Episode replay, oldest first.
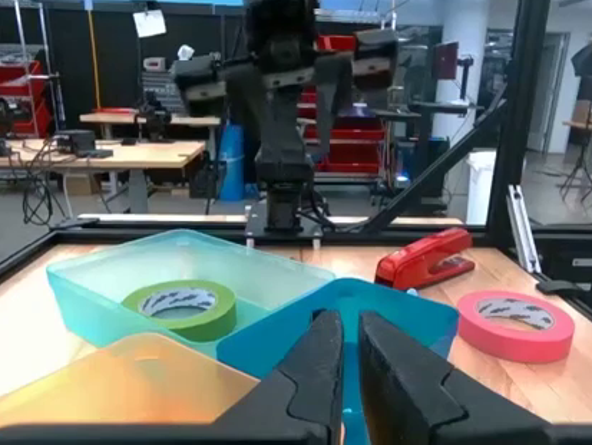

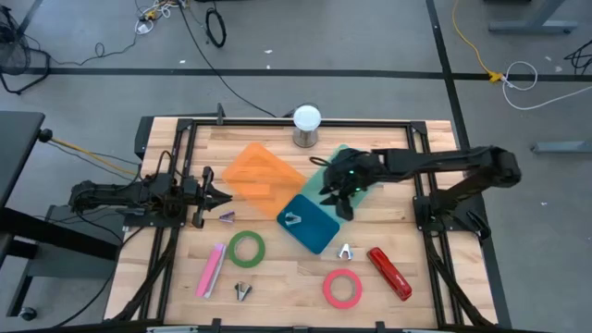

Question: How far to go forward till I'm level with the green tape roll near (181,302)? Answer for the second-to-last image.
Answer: ~37.0 cm

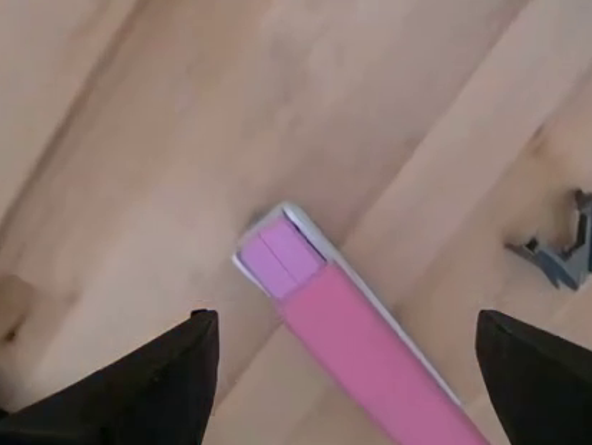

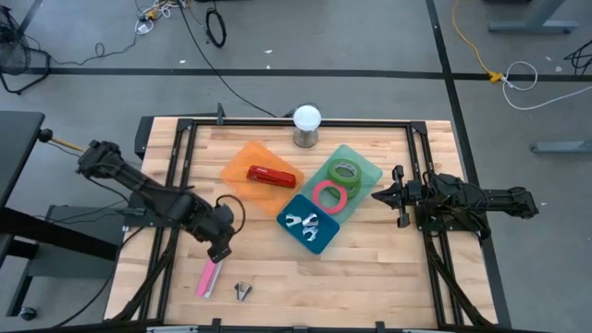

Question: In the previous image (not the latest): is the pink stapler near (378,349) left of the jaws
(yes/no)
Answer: no

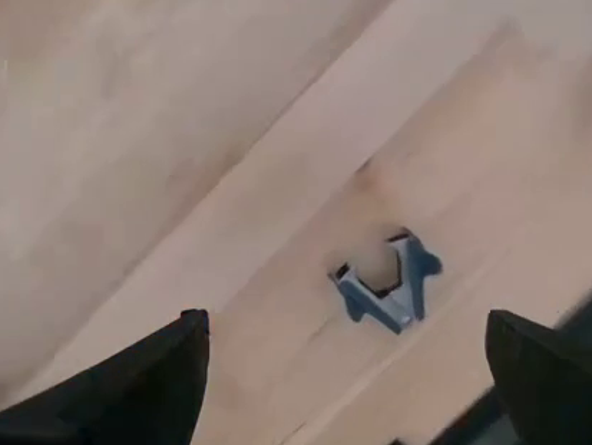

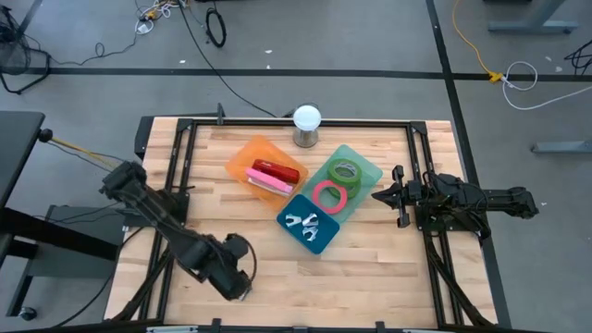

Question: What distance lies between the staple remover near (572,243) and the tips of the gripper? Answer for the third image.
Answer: ~18.9 cm

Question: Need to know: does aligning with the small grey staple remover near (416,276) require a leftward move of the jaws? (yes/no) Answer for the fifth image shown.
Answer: no

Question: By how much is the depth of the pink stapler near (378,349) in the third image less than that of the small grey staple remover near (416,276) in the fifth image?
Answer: 5.1 cm

